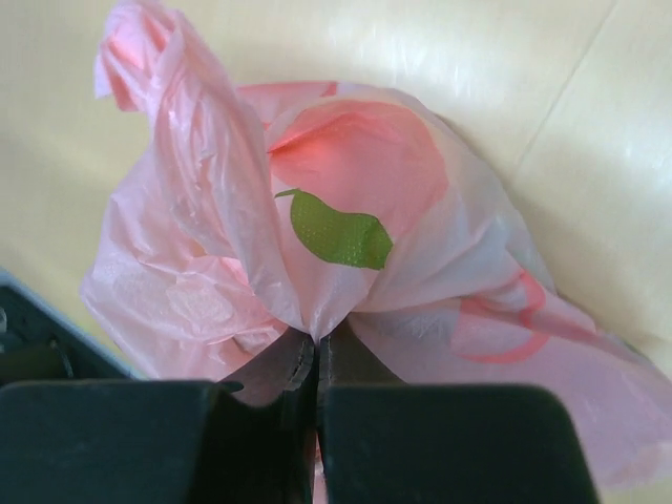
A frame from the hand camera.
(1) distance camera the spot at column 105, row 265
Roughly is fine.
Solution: Around 6in
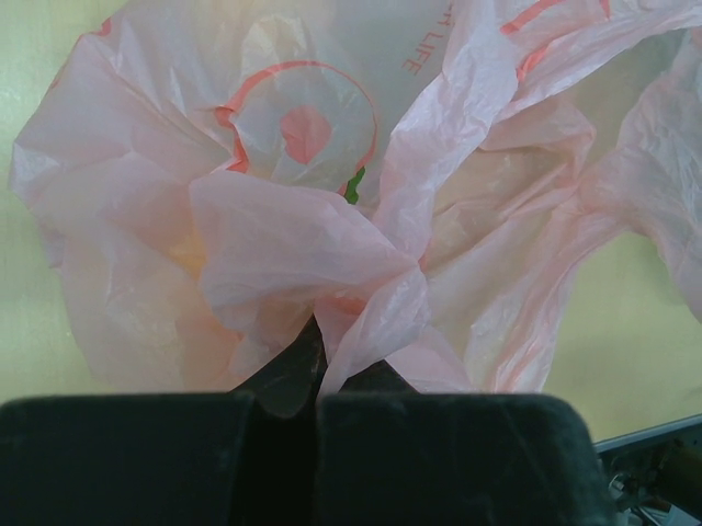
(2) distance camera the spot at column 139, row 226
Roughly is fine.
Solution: Around 8in
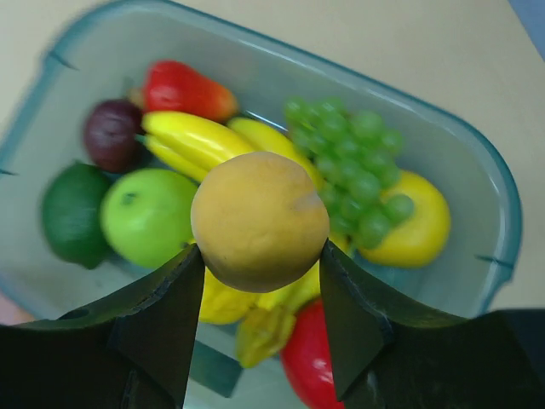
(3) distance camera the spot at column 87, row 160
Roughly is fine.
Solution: Around 12in
